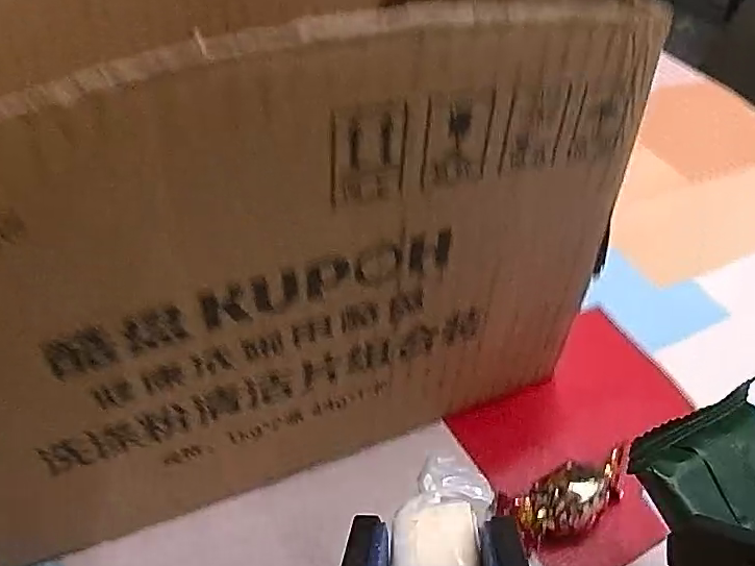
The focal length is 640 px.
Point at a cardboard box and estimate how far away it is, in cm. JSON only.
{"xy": [192, 249], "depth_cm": 12.5}
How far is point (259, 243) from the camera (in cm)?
13.3
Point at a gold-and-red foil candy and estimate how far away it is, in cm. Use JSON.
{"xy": [568, 497], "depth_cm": 20.1}
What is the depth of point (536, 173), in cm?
15.7
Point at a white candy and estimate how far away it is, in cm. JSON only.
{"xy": [434, 552], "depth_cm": 11.8}
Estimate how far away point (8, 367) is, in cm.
12.0
